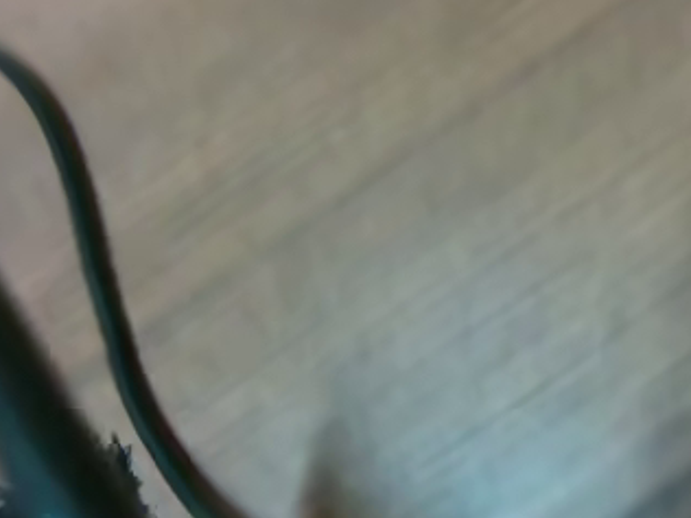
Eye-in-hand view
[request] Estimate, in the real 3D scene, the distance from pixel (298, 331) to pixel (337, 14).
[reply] 8 centimeters
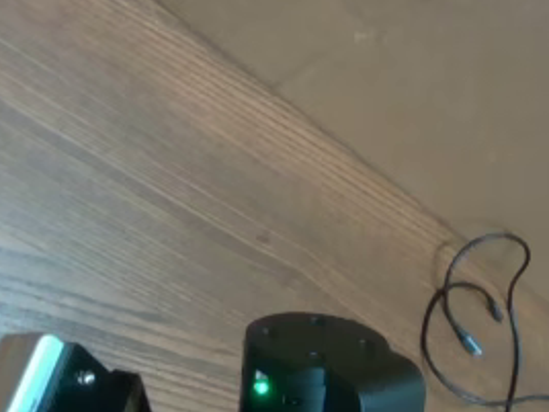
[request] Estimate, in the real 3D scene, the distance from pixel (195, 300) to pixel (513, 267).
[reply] 47 centimeters
